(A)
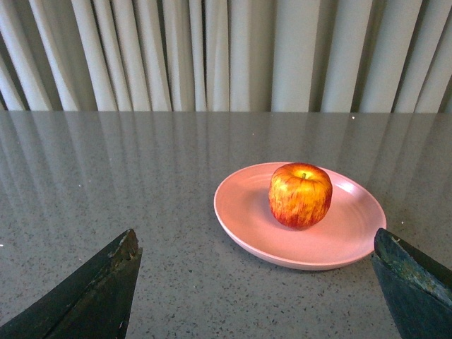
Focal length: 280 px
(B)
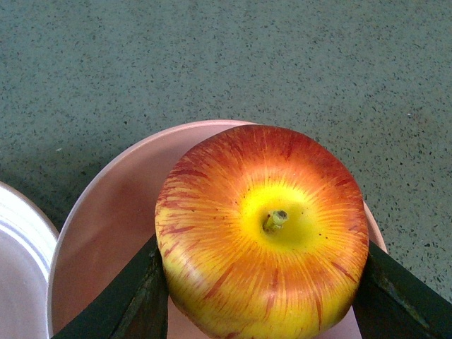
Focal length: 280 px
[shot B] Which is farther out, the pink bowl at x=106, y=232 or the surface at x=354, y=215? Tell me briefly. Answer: That would be the pink bowl at x=106, y=232.
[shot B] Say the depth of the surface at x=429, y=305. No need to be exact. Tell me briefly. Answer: Roughly 6 centimeters from the viewpoint.
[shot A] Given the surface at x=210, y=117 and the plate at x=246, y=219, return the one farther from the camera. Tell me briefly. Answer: I think the surface at x=210, y=117.
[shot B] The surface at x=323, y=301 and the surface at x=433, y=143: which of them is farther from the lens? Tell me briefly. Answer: Probably the surface at x=433, y=143.
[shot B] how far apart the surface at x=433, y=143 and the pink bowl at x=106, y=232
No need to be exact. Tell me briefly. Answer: 24 centimeters or so.
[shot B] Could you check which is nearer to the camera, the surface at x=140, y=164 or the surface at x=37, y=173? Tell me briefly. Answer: The surface at x=140, y=164 is the nearer one.
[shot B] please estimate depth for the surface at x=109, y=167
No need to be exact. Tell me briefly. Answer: 12 centimeters or so.
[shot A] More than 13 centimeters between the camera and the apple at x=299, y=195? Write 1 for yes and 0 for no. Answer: 1
